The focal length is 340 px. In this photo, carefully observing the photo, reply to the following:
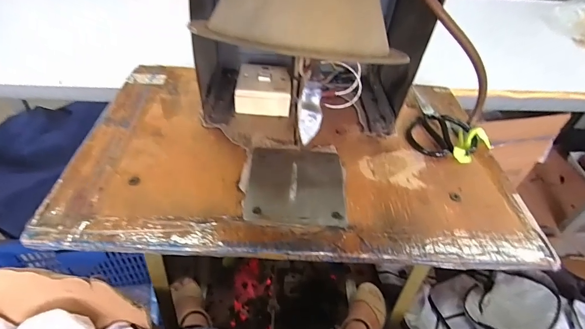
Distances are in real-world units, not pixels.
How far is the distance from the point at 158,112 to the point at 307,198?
0.952 ft

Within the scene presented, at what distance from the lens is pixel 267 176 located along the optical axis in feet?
1.514

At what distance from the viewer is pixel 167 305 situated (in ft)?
1.889

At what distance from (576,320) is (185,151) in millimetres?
1141

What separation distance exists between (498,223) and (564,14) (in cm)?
106.3

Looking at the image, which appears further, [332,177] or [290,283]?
[290,283]

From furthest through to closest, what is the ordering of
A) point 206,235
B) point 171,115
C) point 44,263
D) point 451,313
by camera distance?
point 451,313 > point 44,263 > point 171,115 > point 206,235

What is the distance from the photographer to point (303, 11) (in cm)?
28.5

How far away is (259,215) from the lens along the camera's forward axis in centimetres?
41.4

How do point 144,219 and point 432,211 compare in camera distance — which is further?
point 432,211

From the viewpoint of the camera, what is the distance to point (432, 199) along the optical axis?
459 mm

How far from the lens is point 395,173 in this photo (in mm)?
489

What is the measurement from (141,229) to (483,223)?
1.355 ft

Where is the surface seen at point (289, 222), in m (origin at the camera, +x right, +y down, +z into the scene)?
(-0.004, 0.069, 0.410)

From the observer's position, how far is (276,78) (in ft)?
1.846

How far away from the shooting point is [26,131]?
3.808ft

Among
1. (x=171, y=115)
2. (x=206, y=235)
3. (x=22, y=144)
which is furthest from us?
(x=22, y=144)

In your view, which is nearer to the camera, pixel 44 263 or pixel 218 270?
pixel 44 263

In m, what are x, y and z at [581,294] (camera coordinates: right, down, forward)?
(0.950, 0.428, 1.126)

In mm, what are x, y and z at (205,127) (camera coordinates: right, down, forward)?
(-133, -57, 524)

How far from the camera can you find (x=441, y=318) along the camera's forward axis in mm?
1043

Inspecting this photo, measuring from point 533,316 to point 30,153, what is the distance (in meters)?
1.588

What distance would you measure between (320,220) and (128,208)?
0.752 ft
